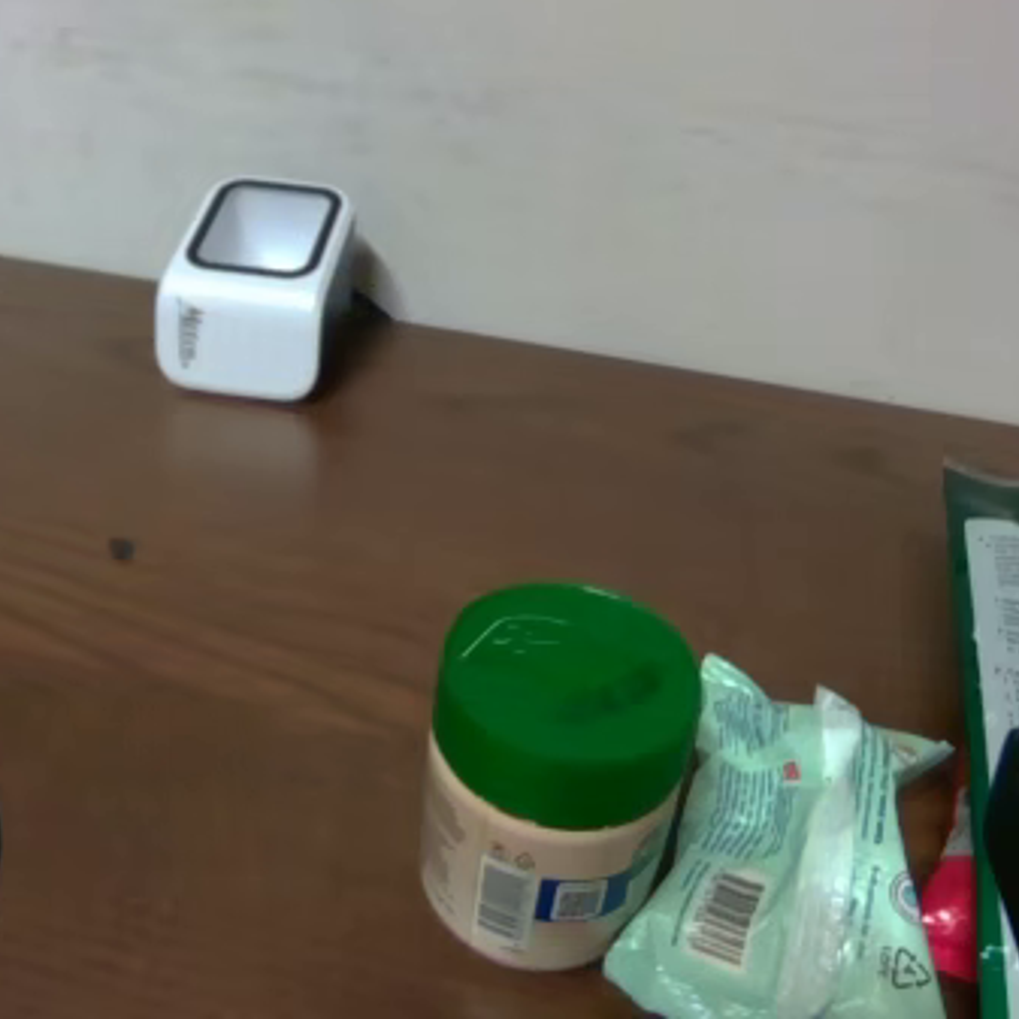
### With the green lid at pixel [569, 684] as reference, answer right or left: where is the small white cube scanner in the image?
Left.

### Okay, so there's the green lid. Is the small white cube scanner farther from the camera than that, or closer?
Farther.

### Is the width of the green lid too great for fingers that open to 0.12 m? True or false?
False.

